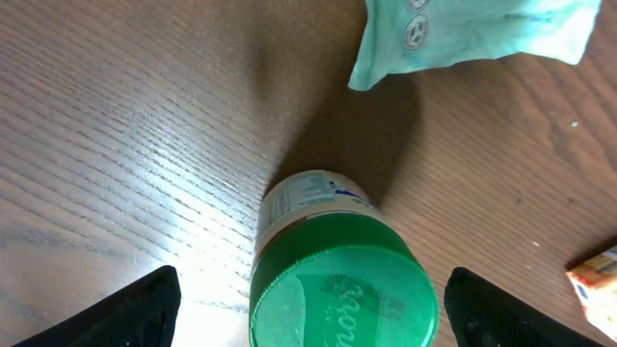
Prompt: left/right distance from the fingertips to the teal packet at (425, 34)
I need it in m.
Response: right: 0.049 meters

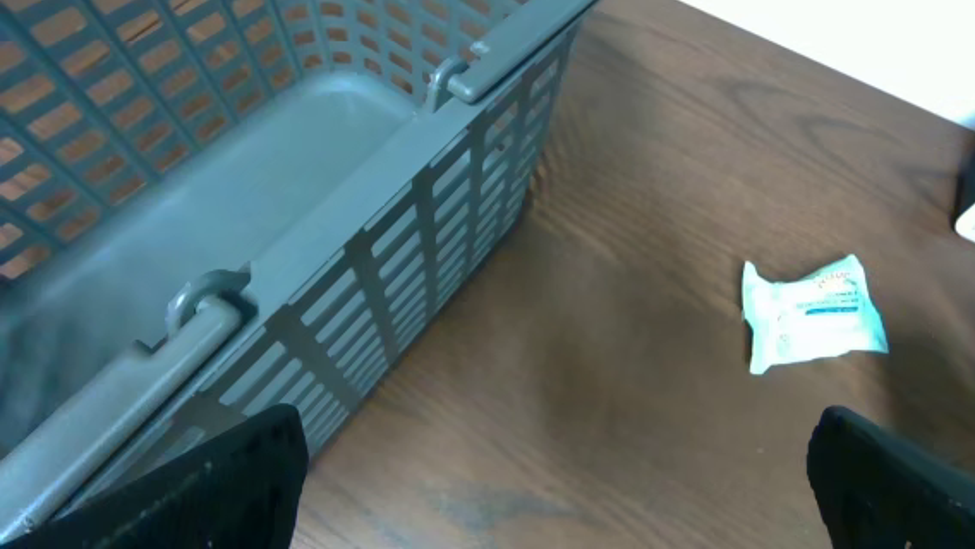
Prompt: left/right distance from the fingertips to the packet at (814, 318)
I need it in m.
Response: right: 0.202 meters

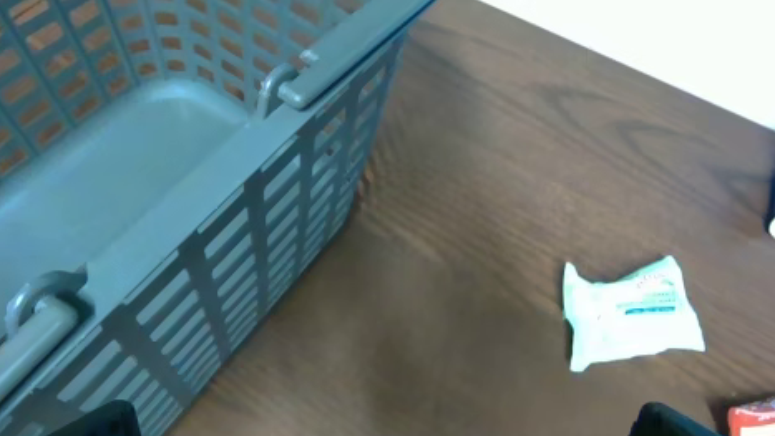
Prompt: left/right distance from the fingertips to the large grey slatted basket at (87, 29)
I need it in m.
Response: left: 0.231 meters

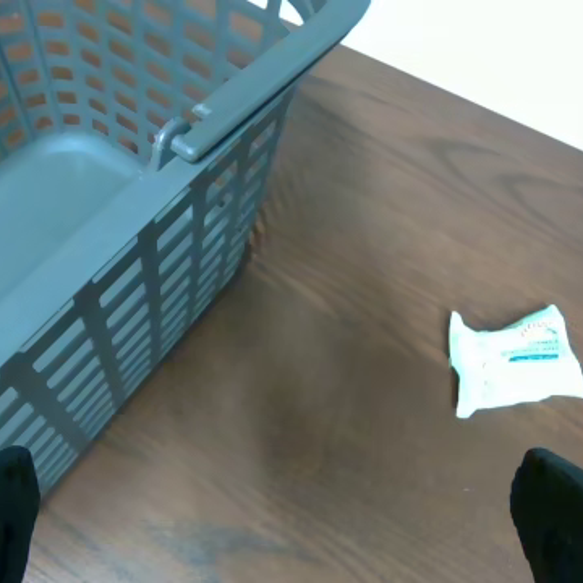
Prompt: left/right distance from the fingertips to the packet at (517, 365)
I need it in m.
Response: right: 0.202 meters

